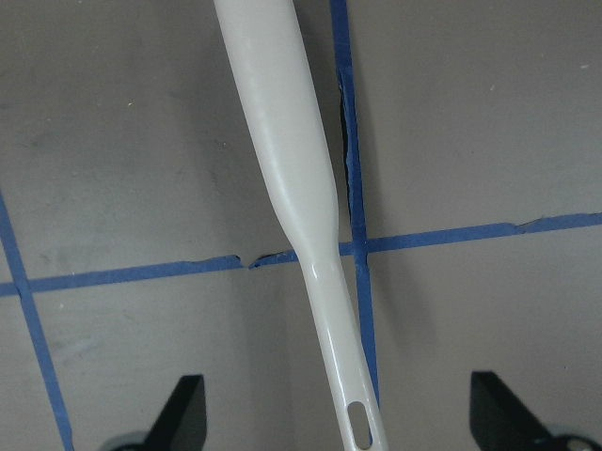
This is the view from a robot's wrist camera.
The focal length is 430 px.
TCP lateral offset to the brush handle at <260, 28> (inches) = 1.3 left
gripper-frame vertical shift to the brush handle at <260, 28> (inches) = 6.0 up
the brush handle at <260, 28> ahead of fingertips along the gripper's axis (inches) = 2.8
